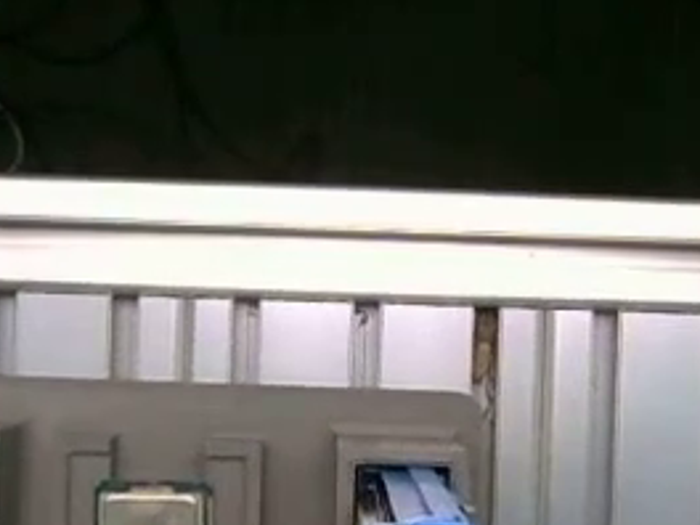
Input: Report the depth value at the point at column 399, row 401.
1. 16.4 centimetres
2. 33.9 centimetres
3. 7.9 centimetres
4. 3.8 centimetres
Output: 2.
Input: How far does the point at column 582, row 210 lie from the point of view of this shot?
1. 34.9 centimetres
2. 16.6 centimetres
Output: 1.
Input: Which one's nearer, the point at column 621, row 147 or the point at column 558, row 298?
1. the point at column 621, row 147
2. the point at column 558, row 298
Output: 2.
